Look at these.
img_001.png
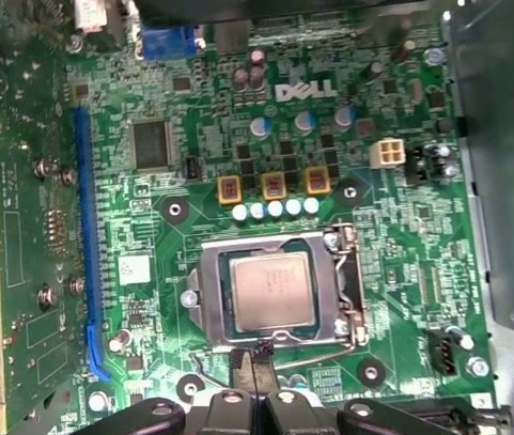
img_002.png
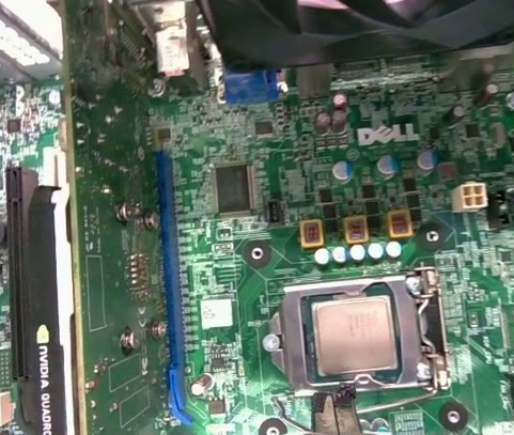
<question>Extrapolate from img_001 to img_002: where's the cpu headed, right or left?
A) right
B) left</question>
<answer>A)</answer>
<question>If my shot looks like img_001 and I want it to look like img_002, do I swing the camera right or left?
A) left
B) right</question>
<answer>A)</answer>
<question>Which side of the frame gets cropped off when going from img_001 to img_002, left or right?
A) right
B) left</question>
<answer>A)</answer>
